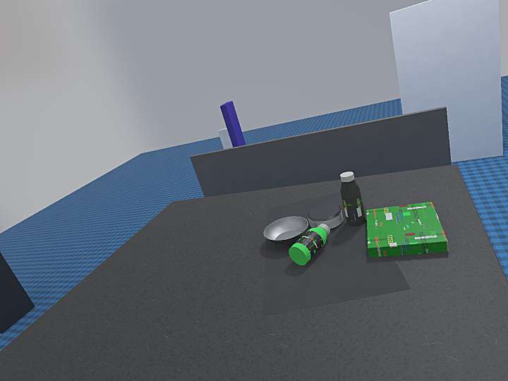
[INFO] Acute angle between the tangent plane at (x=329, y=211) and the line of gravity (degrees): 90
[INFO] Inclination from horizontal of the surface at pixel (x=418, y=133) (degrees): 90
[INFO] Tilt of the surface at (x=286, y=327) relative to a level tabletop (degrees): 0
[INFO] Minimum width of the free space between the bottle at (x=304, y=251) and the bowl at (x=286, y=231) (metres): 0.011
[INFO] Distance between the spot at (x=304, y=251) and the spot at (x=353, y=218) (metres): 0.173
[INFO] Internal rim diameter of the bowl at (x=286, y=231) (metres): 0.110
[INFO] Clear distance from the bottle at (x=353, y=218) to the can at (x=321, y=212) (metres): 0.009
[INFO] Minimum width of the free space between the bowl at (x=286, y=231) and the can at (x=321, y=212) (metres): 0.010
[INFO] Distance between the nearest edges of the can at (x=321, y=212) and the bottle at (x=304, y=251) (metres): 0.023
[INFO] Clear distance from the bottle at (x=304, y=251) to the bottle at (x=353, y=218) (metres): 0.064
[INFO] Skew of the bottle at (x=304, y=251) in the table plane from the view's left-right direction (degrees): 48
